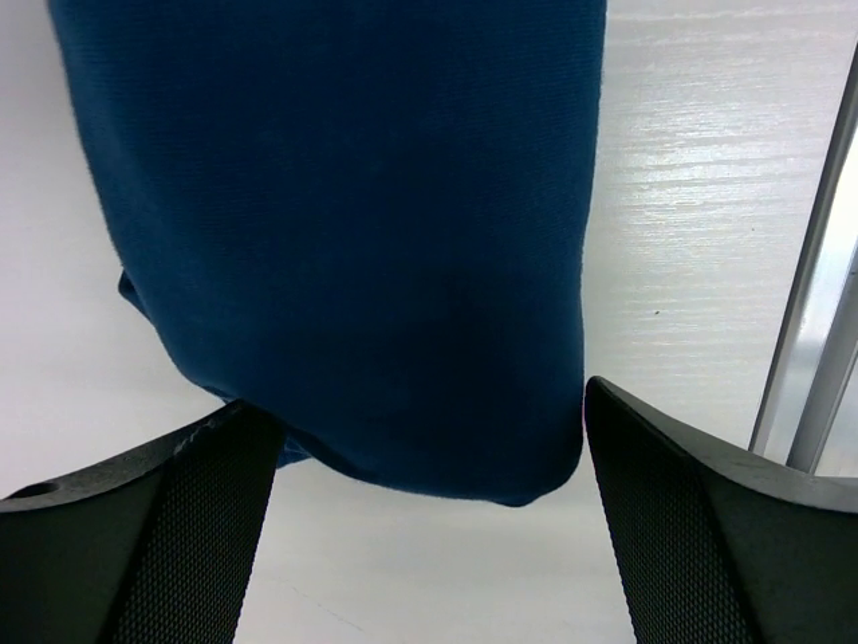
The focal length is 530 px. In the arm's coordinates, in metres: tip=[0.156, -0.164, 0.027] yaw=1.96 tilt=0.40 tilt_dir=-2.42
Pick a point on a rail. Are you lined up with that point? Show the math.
Rail: pixel (818, 295)
Going straight down, the gripper lands at: (430, 389)
Gap right in the image ≈ 0.106 m
Gap up in the image ≈ 0.025 m
Image right, in the arm's axes = (cos(yaw), sin(yaw)) = (cos(1.96), sin(1.96)) = (-0.379, 0.925)
Image up, in the arm's axes = (-sin(yaw), cos(yaw)) = (-0.925, -0.379)
Move = gap right · image right + gap up · image up = 0.106 · (-0.379, 0.925) + 0.025 · (-0.925, -0.379) = (-0.063, 0.089) m
Goal = tip + move = (0.156, -0.164) + (-0.063, 0.089) = (0.093, -0.075) m
Length of the move = √((-0.063)² + 0.089²) = 0.109 m
Lined up (within 0.02 m)? 0.109 ≥ 0.02, so no
